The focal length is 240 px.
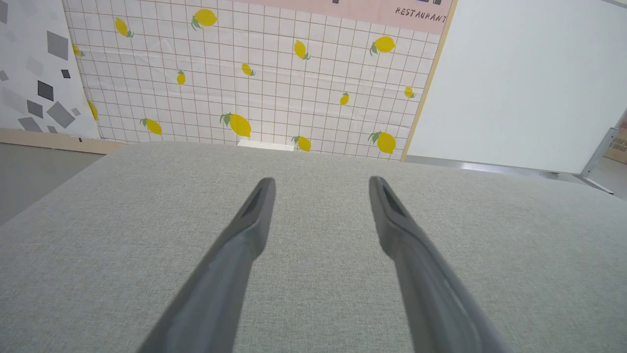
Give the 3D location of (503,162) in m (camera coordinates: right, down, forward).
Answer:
(1.003, -0.026, 1.219)

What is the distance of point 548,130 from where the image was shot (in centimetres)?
113.0

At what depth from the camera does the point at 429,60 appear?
2.708ft

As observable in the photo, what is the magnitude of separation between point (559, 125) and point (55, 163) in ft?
7.43

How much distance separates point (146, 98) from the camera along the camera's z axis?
0.88 metres

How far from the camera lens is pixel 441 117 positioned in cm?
110.0

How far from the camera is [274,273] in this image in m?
0.22

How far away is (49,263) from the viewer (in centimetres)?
20.5

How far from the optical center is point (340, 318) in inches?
7.64

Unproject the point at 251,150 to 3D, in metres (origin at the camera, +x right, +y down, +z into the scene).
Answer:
(-0.112, -0.030, 0.441)

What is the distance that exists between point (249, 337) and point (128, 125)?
1.06 m

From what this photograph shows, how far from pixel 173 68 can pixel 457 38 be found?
1083mm

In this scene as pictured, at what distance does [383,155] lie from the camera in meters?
0.98

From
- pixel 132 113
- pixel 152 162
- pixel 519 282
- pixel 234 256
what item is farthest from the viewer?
pixel 132 113

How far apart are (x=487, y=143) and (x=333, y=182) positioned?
1.17m

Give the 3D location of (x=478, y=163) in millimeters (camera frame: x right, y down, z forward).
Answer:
(861, -18, 1213)

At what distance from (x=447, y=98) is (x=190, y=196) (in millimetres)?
1124

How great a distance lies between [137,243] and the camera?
0.23 meters

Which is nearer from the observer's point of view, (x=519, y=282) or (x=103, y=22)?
(x=519, y=282)

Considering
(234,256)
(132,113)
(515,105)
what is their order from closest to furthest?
(234,256) < (132,113) < (515,105)

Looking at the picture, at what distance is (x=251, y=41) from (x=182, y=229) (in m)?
0.72

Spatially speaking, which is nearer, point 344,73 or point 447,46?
point 344,73
